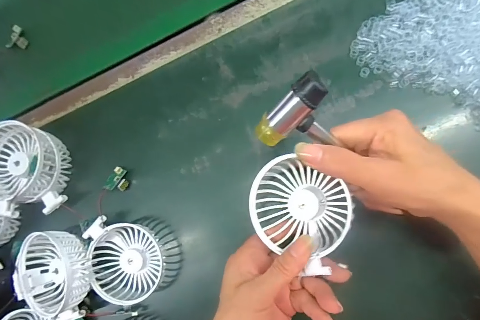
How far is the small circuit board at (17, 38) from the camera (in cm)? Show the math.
Endpoints: (17, 25), (17, 47)
Real span ≈ 2.9 cm
Span in pixels = 47 - 25 = 22 px
Focal length ≈ 300 px
Depth = focal length × real span / span in pixels = 300 × 2.9 / 22 = 39.5 cm
